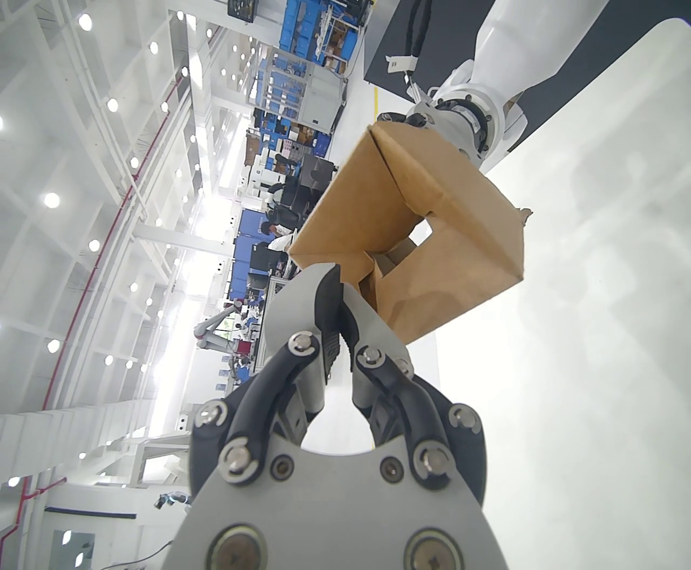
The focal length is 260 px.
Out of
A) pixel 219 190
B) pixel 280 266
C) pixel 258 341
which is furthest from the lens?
pixel 219 190

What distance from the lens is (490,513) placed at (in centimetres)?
43.3

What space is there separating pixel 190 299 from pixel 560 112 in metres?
9.327

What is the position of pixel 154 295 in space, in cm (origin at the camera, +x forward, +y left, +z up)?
(793.9, 575.2, -22.5)

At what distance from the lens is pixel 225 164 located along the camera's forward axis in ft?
27.706

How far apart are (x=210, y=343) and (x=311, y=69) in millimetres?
5635

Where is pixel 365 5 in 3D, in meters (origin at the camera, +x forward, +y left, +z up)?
(4.749, -0.554, 5.655)

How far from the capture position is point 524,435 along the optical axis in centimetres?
41.2

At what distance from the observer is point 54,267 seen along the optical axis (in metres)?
4.856

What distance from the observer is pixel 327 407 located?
301.7 cm

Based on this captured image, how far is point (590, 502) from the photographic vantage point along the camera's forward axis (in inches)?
11.91

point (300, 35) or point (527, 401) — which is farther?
point (300, 35)

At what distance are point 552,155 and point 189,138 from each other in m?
10.197

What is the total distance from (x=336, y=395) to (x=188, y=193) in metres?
8.806

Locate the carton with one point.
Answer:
(449, 215)

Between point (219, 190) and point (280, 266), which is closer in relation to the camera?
point (280, 266)

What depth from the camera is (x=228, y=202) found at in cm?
867.8

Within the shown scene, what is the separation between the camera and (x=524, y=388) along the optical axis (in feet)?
1.410
